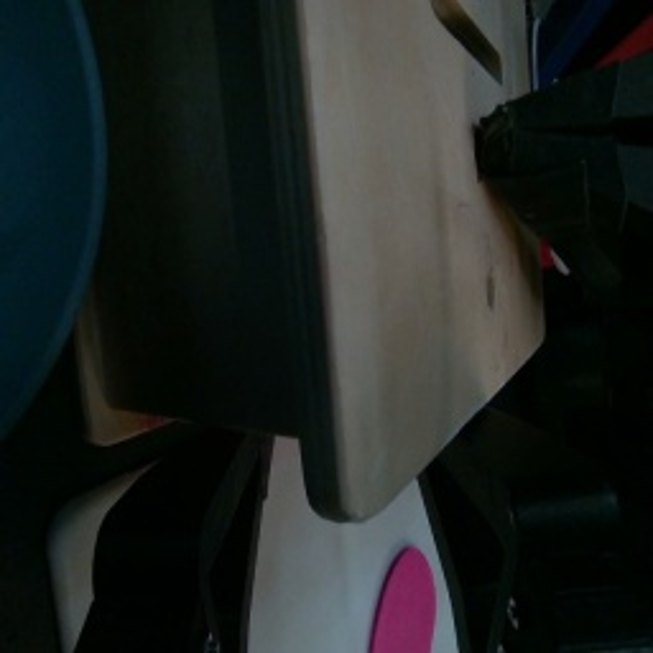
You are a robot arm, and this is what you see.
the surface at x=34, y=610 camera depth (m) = 0.12
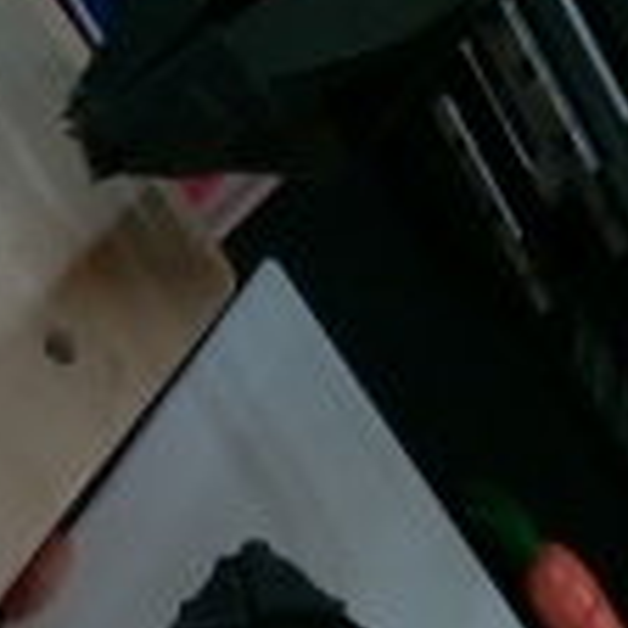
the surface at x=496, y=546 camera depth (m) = 0.49
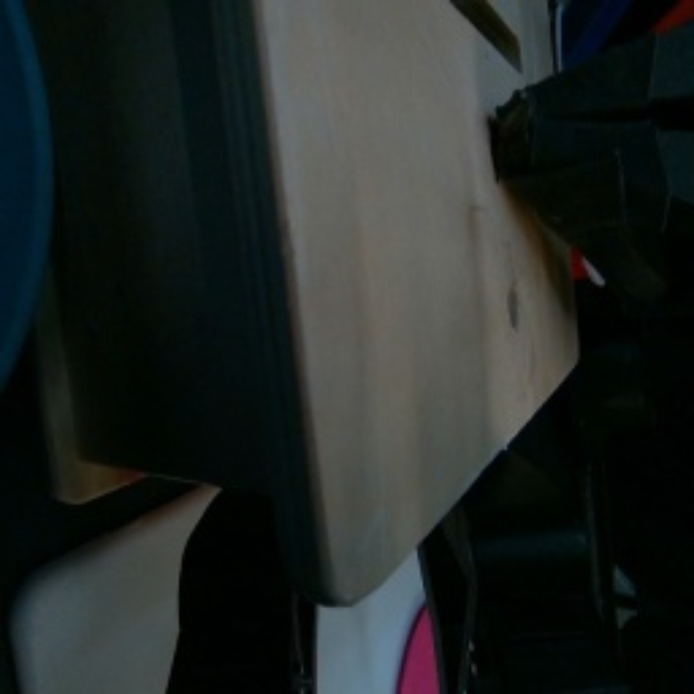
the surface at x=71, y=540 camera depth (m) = 0.13
